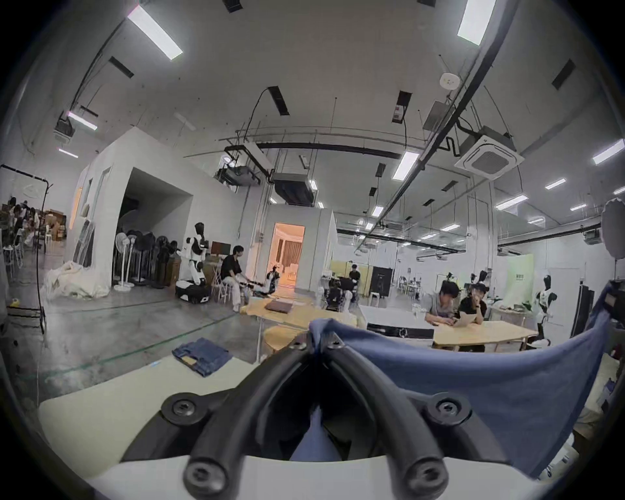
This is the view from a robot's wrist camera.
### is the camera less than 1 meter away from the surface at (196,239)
no

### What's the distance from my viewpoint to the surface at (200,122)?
It's 4.82 meters away.

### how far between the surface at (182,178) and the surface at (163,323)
Best guess: 3.49 meters.

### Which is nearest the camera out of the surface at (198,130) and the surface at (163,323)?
The surface at (163,323), by the look of it.

